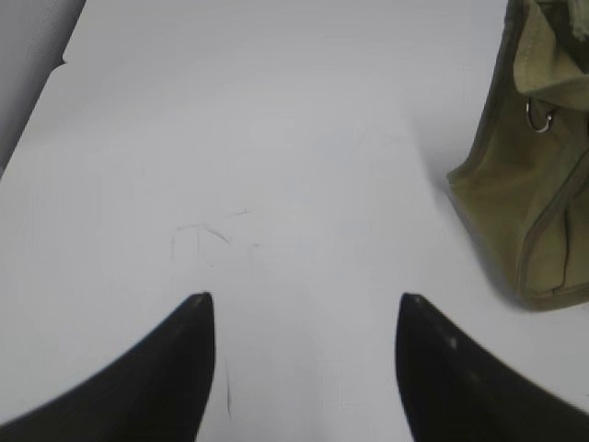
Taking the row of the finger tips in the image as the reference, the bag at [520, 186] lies above it.
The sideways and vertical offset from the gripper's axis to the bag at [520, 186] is 7.4 inches right and 1.9 inches down.
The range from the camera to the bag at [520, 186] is 15.3 inches.
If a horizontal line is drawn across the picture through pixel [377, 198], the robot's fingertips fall below it.
